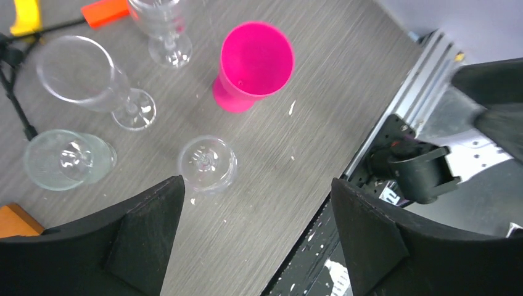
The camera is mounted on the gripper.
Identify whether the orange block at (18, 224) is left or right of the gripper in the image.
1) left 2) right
1)
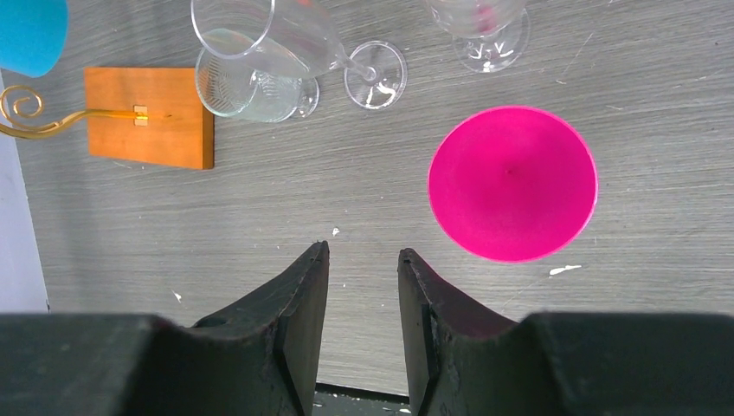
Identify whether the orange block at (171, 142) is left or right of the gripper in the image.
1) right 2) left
2)
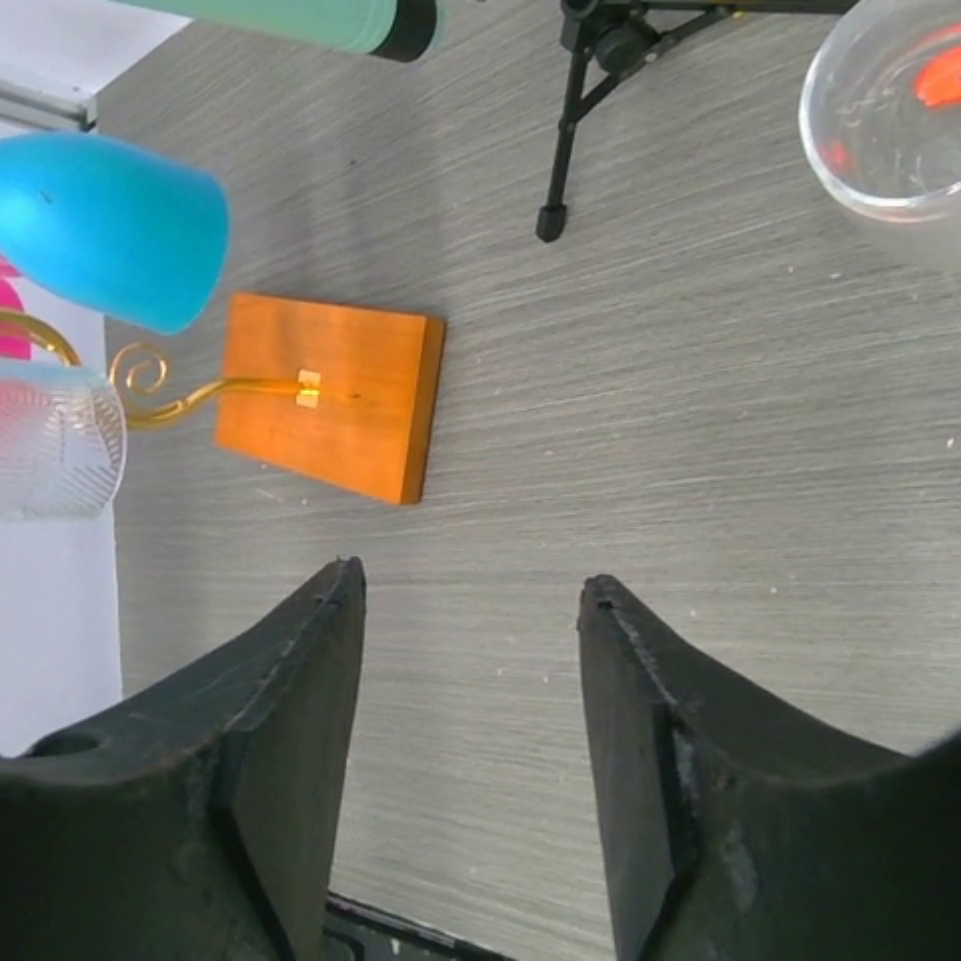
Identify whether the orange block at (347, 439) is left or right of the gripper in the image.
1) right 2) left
2)
